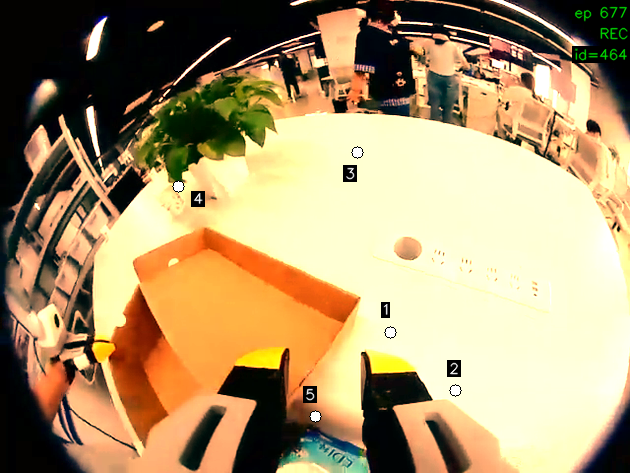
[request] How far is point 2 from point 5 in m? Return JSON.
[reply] {"answer_m": 0.152}
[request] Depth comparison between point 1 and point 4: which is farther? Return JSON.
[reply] {"answer": "point 4"}
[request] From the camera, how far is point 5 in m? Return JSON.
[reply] {"answer_m": 0.172}
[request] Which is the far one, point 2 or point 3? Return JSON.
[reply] {"answer": "point 3"}
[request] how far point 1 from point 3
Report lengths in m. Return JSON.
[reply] {"answer_m": 0.426}
